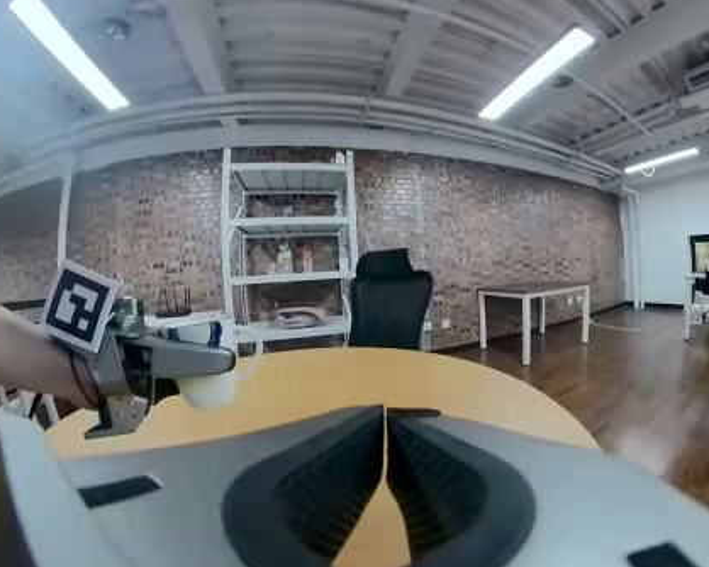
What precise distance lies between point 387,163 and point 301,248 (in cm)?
134.5

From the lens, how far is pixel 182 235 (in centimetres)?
233.9

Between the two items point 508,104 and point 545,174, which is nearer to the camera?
point 508,104

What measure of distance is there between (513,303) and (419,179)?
78.91 inches

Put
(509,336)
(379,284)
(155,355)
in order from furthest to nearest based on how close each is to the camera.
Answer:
(509,336), (379,284), (155,355)

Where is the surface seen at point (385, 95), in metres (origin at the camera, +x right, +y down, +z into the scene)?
(0.266, -1.809, 2.157)

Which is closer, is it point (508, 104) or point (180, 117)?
point (508, 104)

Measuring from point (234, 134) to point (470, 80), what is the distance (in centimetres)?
252.9

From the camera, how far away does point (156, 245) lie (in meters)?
2.295

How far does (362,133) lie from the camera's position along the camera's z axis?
2624 millimetres

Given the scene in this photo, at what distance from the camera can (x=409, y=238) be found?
2760 mm

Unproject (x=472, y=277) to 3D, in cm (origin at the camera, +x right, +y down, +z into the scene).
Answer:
(142.2, -7.5, 291.5)

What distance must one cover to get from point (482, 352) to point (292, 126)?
129.03 inches

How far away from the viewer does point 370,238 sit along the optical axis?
2.683 metres

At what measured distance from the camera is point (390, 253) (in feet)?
4.522

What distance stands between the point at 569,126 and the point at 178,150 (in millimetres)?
4941

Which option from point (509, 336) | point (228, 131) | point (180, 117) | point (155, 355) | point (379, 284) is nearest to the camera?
point (155, 355)

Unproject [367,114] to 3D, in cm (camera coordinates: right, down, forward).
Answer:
(9.5, -164.3, 225.4)

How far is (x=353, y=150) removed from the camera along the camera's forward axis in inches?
104.55

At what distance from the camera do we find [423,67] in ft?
6.585

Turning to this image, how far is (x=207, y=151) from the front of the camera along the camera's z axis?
7.813ft

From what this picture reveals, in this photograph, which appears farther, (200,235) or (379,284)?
(200,235)

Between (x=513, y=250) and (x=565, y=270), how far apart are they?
121.0 cm
